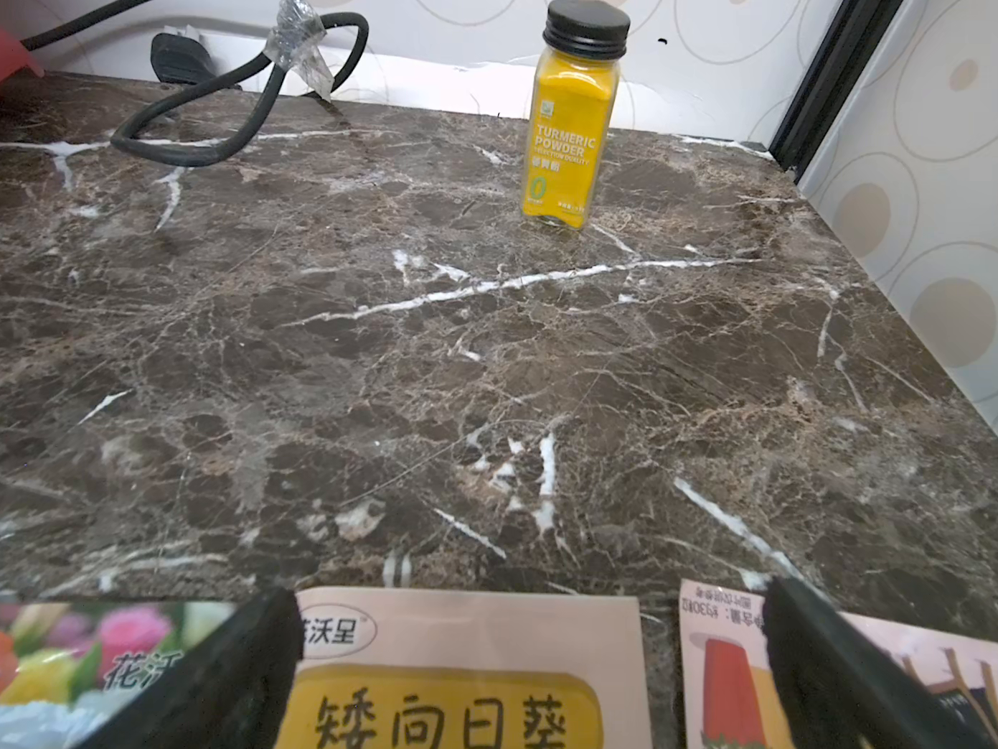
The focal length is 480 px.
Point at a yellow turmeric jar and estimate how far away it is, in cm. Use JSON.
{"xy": [587, 26], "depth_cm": 22.7}
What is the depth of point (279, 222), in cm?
27.0
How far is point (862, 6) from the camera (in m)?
0.374
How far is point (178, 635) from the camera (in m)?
0.141
